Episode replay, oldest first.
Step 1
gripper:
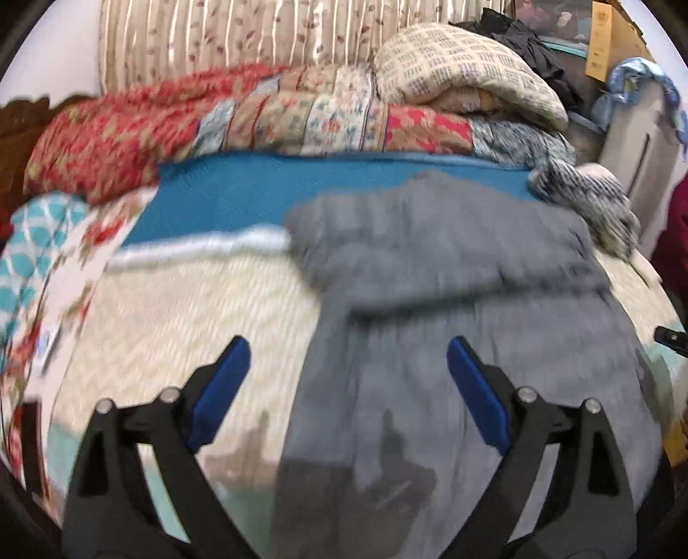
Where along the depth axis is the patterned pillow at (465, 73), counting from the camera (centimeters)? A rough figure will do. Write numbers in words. fifty centimetres
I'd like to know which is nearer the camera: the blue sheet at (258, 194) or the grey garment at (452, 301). the grey garment
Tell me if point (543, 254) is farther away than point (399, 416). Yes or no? yes
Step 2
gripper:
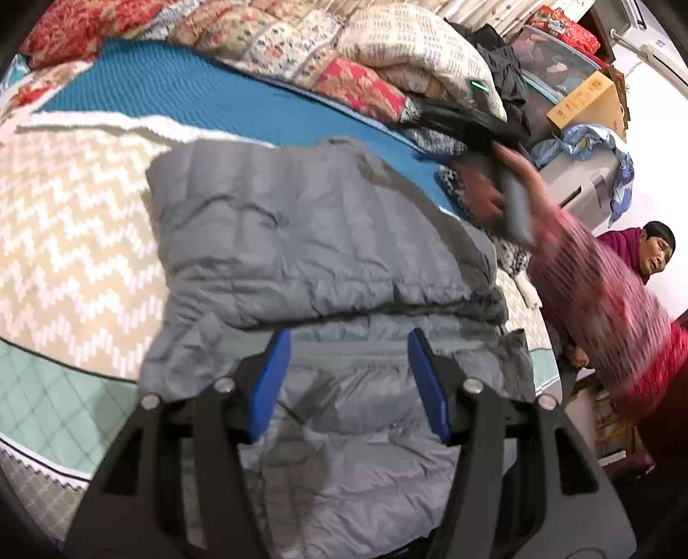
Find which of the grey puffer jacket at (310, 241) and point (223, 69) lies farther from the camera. point (223, 69)
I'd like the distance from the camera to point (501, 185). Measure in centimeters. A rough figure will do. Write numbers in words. twenty-four centimetres
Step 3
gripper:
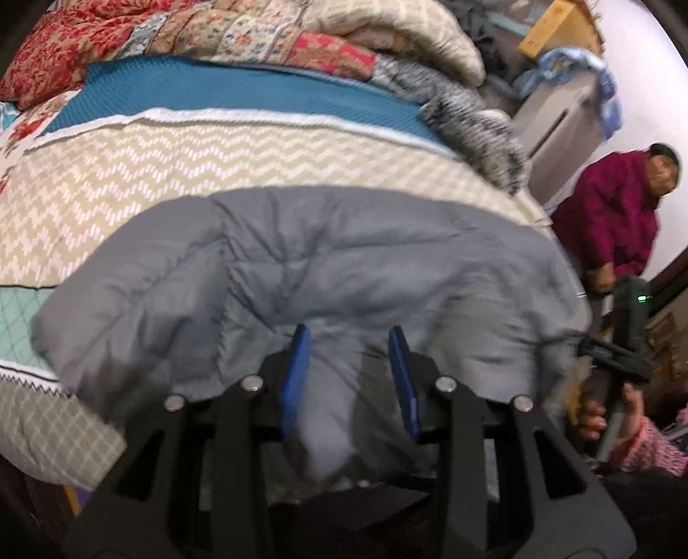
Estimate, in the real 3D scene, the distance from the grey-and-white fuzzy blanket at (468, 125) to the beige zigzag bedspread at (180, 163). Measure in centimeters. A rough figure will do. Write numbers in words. fifty-six centimetres
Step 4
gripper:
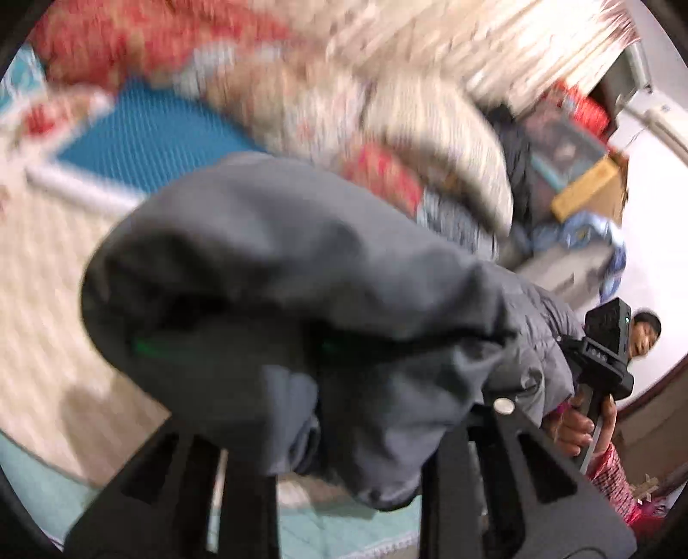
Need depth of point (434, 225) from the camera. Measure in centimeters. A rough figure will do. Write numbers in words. seventy-five centimetres
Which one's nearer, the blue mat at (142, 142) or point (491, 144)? the blue mat at (142, 142)
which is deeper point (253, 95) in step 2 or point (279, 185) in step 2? point (253, 95) in step 2
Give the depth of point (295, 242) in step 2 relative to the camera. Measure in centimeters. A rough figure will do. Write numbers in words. twenty centimetres
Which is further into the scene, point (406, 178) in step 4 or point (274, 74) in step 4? point (406, 178) in step 4
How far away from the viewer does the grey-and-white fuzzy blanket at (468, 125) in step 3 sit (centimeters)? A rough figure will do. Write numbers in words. forty-eight centimetres
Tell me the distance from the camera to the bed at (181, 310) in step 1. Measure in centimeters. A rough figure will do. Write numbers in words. twenty-seven centimetres
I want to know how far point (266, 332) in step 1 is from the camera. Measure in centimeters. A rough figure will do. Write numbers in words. twenty-six centimetres
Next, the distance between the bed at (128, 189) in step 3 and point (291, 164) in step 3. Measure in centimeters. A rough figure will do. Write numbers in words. twenty-one centimetres
